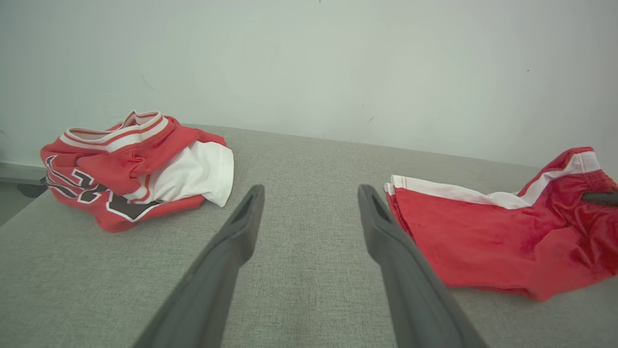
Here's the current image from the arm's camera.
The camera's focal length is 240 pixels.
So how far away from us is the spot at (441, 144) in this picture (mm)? 675 mm.
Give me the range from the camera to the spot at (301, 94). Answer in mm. 586 mm.
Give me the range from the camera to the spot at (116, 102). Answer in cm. 57.4 cm.
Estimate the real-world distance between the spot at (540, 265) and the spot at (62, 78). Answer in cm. 93.1 cm.
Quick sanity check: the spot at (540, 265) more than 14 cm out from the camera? Yes.
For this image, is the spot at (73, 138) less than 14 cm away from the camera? No.
